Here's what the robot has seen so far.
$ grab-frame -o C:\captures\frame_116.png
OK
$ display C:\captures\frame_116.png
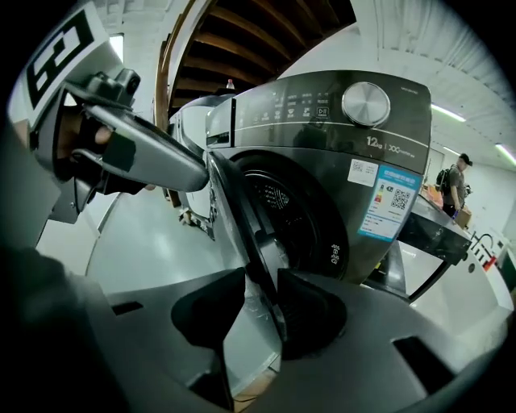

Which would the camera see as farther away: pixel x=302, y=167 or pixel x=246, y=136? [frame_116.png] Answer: Pixel x=246, y=136
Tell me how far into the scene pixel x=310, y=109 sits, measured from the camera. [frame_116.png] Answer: 15.9 centimeters
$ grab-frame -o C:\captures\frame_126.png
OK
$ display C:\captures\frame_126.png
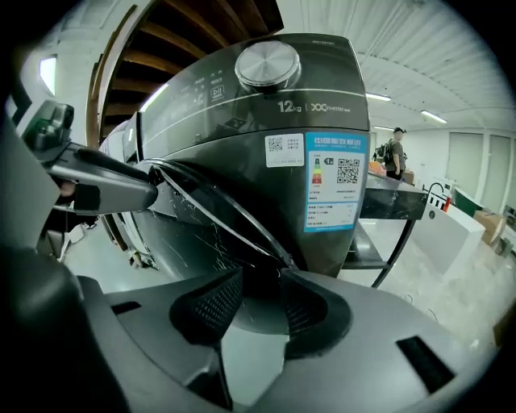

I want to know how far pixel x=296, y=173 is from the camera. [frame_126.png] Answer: 12.4 centimeters
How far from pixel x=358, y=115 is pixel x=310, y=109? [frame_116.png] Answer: 7.8 centimeters
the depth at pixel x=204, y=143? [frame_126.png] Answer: 13.9 centimeters
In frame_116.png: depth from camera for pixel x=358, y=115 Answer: 11.1 centimeters
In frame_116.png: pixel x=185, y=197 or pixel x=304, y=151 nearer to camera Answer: Pixel x=304, y=151
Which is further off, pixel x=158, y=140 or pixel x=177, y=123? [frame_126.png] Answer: Pixel x=158, y=140
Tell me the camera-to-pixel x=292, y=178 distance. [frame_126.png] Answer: 12.7 centimeters
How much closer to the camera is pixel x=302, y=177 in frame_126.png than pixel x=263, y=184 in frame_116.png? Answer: 17.1 centimeters
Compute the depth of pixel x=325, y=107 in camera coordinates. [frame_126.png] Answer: 9.4 centimeters
